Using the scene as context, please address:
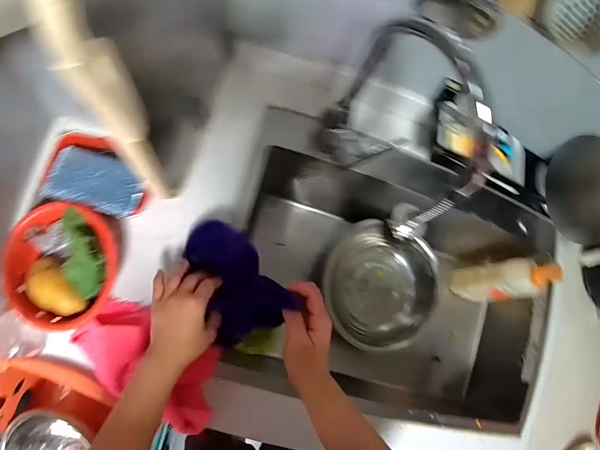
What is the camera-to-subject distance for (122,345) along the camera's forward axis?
0.462 metres

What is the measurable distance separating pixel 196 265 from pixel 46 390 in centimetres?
42.1

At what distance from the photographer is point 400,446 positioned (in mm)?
538

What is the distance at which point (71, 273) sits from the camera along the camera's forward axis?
44.9 cm

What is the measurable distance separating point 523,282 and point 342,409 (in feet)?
1.560

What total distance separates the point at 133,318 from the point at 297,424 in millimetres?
301

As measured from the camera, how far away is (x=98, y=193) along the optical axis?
1.560 ft

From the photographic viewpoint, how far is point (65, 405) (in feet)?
1.796

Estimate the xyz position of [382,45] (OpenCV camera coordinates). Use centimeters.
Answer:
(10.2, -20.1, 38.8)

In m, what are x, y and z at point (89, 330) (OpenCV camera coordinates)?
(-0.293, 0.150, 0.458)

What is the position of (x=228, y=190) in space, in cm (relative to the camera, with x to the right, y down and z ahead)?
(-11.5, -5.5, 59.8)

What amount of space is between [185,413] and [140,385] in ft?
0.471

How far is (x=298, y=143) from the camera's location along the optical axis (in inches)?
24.65

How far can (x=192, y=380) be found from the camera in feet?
1.563

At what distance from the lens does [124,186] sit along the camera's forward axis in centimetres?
49.4

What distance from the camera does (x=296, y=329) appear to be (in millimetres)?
394
